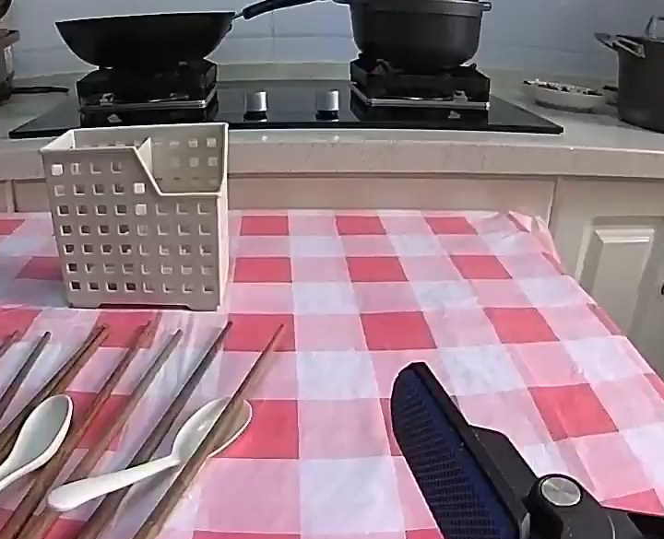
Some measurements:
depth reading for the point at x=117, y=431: 335 mm
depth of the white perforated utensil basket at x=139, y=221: 437 mm
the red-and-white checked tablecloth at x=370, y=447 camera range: 343 mm
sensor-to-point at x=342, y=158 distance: 671 mm
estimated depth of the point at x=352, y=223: 681 mm
